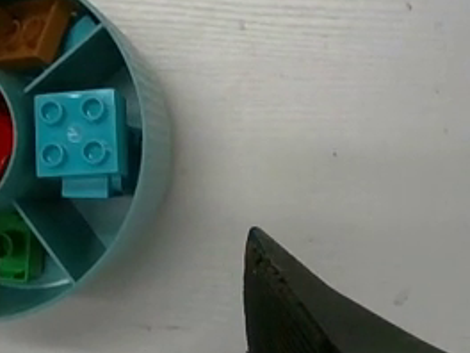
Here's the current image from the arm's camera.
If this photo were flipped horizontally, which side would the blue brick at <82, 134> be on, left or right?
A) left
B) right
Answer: B)
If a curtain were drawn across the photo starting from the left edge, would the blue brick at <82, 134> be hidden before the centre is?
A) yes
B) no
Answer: A)
